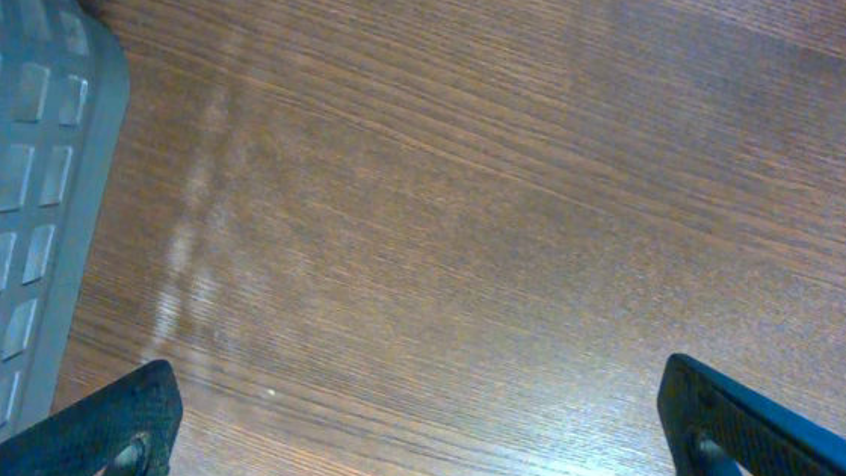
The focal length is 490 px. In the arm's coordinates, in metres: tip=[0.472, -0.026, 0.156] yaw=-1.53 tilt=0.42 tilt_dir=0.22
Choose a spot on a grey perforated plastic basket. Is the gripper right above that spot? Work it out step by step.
Grey perforated plastic basket: pixel (33, 80)
Going straight down, the gripper lands at: (444, 263)
Offset right in the picture ≈ -0.155 m
Offset up in the picture ≈ 0.078 m
Picture right, in the arm's axes = (cos(yaw), sin(yaw)) = (cos(-1.53), sin(-1.53)) = (0.041, -0.999)
Picture up, in the arm's axes = (-sin(yaw), cos(yaw)) = (0.999, 0.041)
Move = offset right * picture right + offset up * picture up = -0.155 * (0.041, -0.999) + 0.078 * (0.999, 0.041) = (0.072, 0.158) m
Goal = tip + move = (0.472, -0.026) + (0.072, 0.158) = (0.544, 0.132) m
Distance to move = sqrt(0.072^2 + 0.158^2) = 0.174 m
Lined up (within 0.02 m)? 0.174 >= 0.02, so no
